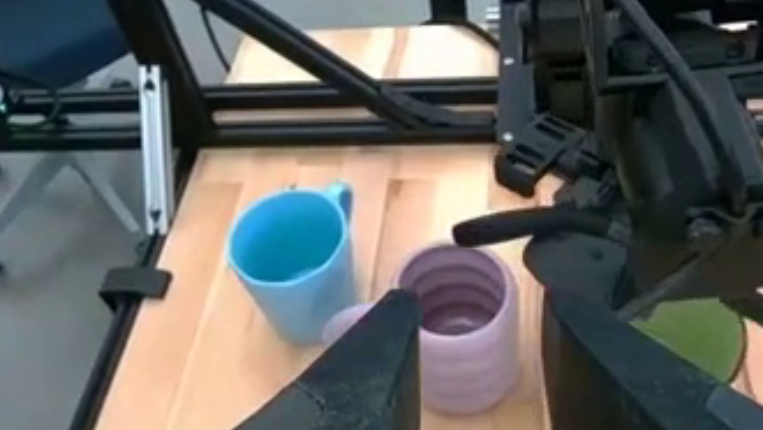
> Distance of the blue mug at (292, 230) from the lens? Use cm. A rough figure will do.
approx. 58 centimeters
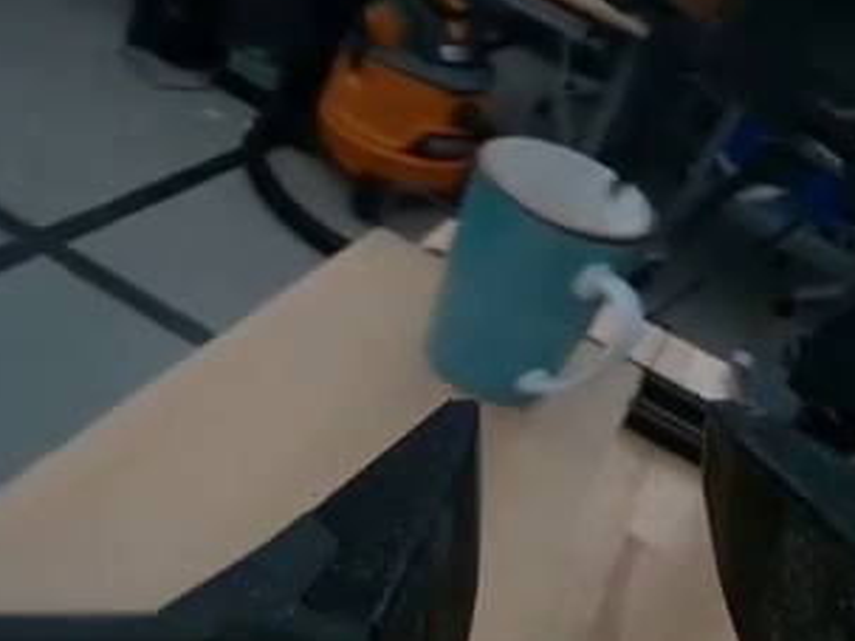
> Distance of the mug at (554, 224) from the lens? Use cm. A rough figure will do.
approx. 43 centimeters
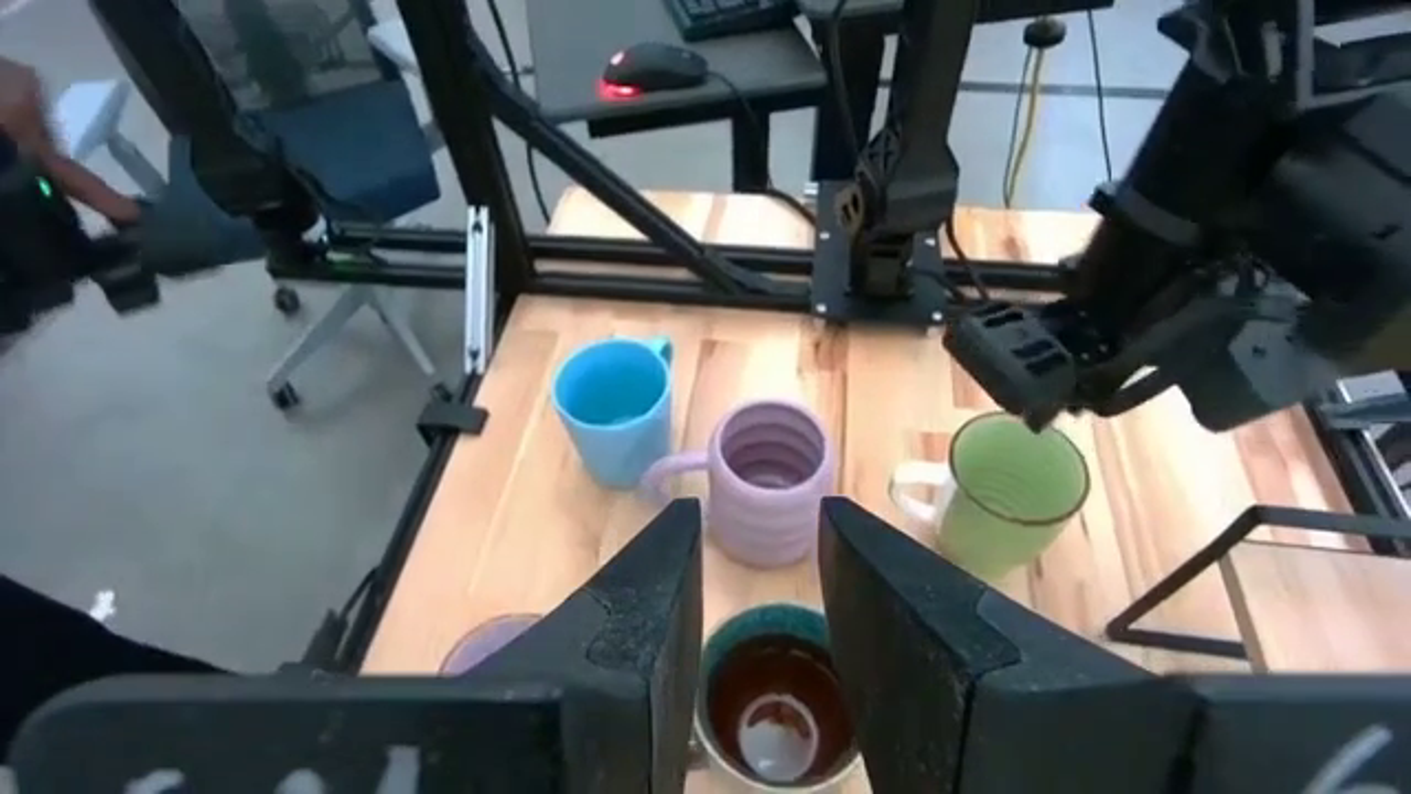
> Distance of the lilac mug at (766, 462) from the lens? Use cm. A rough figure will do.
approx. 53 centimeters
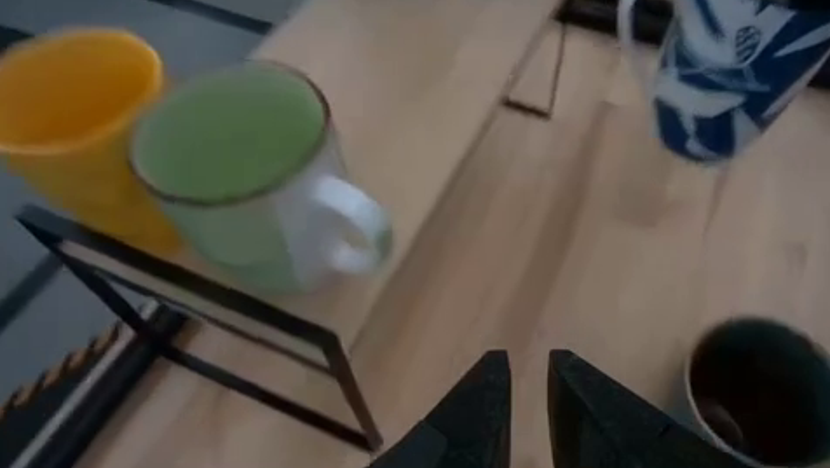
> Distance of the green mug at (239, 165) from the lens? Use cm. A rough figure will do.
approx. 29 centimeters
